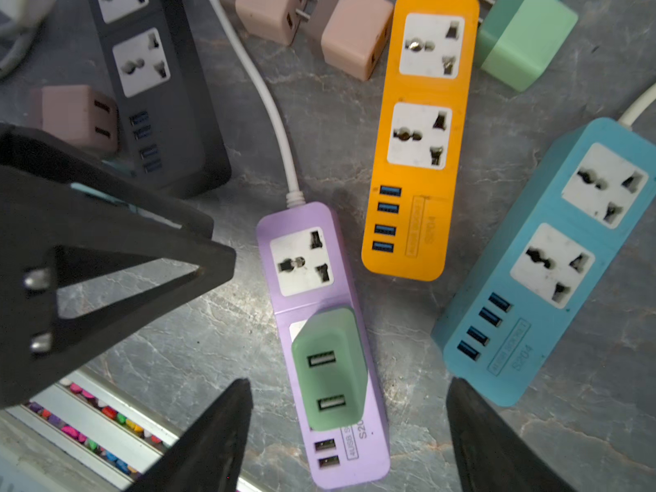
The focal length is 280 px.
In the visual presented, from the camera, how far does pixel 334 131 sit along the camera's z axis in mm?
195

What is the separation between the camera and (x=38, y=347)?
96 mm

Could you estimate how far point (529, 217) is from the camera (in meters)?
0.147

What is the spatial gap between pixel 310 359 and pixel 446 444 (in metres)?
0.134

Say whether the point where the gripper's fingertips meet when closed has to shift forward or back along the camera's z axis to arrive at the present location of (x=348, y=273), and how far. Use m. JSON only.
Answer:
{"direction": "forward", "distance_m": 0.077}

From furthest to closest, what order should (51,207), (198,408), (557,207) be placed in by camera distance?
(198,408) > (557,207) > (51,207)

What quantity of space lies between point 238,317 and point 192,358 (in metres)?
0.046

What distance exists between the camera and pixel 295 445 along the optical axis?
0.205 metres

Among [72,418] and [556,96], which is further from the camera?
[72,418]

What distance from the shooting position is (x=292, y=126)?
0.659 feet

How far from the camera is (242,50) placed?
0.652ft

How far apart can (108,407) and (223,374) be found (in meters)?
0.101

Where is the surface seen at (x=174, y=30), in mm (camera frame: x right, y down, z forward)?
(-102, -136, 189)

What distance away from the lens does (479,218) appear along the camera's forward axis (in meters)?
0.180

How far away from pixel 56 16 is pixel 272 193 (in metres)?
0.228

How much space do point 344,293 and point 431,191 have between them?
0.076 metres

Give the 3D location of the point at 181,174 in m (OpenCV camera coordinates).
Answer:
(-0.092, -0.043, 0.182)

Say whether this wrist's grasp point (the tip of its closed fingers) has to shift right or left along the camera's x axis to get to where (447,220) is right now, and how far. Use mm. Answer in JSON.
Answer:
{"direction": "right", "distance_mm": 63}

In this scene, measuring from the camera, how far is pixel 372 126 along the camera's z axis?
191 millimetres

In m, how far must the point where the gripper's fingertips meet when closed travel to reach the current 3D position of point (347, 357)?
0.025

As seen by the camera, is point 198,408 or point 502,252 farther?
point 198,408

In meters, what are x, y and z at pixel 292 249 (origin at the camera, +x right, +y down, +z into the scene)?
(-0.021, 0.002, 0.170)

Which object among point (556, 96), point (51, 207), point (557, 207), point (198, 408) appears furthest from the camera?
point (198, 408)

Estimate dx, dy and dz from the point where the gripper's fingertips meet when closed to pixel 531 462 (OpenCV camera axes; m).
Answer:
(0.039, -0.003, -0.036)

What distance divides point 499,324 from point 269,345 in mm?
152

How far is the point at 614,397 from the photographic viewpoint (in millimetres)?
168
